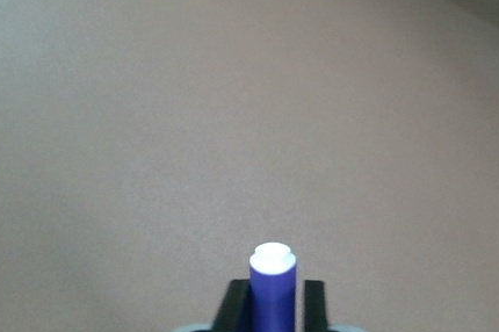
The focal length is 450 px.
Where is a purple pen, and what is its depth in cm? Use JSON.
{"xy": [273, 259], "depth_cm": 14.5}
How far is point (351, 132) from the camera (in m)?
0.360
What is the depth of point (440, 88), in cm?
39.0
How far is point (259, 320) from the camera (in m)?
0.151
